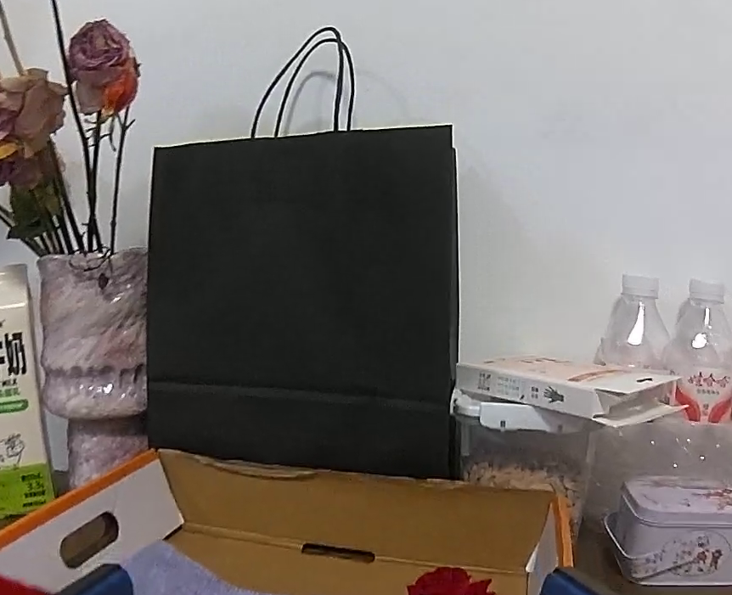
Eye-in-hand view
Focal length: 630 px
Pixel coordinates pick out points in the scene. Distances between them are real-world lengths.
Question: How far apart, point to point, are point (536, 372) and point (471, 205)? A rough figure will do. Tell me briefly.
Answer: 0.18 m

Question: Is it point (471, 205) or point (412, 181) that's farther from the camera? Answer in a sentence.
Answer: Point (471, 205) is further.

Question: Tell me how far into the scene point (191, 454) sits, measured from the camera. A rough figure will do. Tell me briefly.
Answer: Roughly 0.50 m from the viewpoint.

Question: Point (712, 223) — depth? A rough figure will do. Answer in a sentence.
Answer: Its depth is about 0.52 m.

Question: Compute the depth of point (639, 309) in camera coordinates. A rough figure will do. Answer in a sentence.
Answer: It's about 0.51 m away.

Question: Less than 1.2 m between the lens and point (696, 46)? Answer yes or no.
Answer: yes

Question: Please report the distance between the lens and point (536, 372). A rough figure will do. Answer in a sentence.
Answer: That's 0.46 m.

